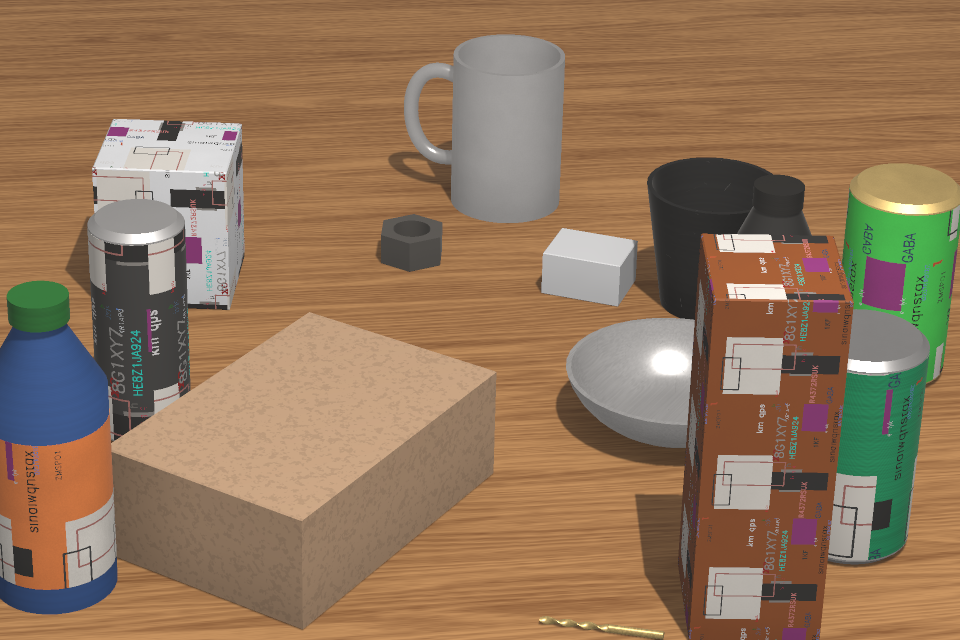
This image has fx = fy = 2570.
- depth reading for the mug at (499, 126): 1.69 m
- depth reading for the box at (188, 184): 1.56 m
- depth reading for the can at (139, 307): 1.40 m
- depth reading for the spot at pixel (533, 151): 1.70 m
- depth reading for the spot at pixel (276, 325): 1.58 m
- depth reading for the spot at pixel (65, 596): 1.30 m
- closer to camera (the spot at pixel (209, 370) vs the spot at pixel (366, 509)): the spot at pixel (366, 509)
